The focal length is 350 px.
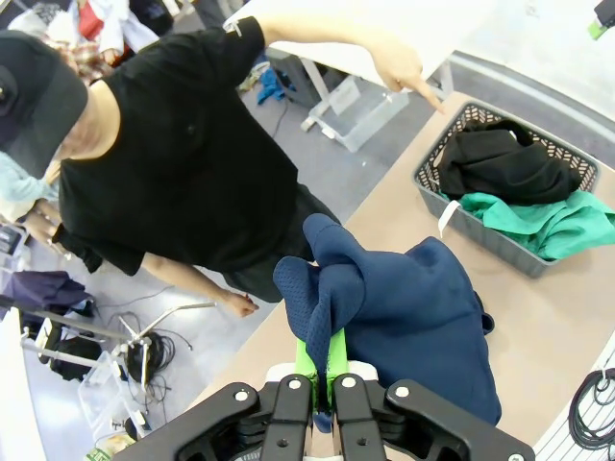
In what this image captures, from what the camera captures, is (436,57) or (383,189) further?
(436,57)

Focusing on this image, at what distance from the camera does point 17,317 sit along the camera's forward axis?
4.719 ft

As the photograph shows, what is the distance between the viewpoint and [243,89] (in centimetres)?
271.4

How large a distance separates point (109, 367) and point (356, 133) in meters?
2.238

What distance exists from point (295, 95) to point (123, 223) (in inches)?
76.21

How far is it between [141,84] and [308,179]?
156.7 cm

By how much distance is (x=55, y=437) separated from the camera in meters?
2.075

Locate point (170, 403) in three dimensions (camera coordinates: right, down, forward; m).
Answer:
(-0.828, 1.015, 1.807)

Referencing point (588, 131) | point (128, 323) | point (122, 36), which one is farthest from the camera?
point (128, 323)

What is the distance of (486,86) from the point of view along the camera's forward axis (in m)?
1.738

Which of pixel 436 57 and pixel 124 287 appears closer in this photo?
pixel 436 57

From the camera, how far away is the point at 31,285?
2050 millimetres

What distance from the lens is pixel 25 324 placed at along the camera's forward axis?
2.049m

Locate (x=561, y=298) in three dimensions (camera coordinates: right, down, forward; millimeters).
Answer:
(462, 116, 510)

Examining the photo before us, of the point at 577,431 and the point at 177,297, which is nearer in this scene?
the point at 577,431

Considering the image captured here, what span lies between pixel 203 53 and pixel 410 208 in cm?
51.0

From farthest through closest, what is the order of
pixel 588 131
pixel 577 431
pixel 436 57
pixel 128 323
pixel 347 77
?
pixel 128 323 → pixel 347 77 → pixel 588 131 → pixel 436 57 → pixel 577 431

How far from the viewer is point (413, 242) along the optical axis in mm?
682

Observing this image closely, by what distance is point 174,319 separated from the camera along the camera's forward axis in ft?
6.680

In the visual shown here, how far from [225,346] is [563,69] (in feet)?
7.684

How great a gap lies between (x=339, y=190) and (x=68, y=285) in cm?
224.4

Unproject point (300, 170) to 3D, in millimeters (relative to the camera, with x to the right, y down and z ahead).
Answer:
(-50, -388, 2076)

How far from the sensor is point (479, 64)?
1774 millimetres
